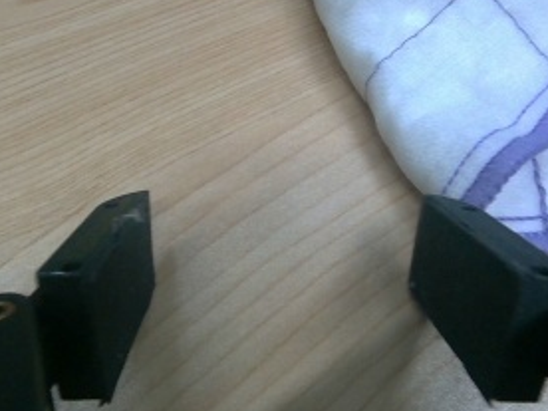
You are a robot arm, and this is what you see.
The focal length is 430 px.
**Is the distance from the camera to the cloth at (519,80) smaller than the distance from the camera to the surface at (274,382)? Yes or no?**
No.

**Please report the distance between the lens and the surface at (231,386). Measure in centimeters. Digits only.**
9.3

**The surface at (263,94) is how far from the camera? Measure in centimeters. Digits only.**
13.5

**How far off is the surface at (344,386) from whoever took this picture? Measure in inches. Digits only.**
3.7

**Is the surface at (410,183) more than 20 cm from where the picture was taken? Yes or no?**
No.

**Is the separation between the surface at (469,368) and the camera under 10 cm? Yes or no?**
Yes.

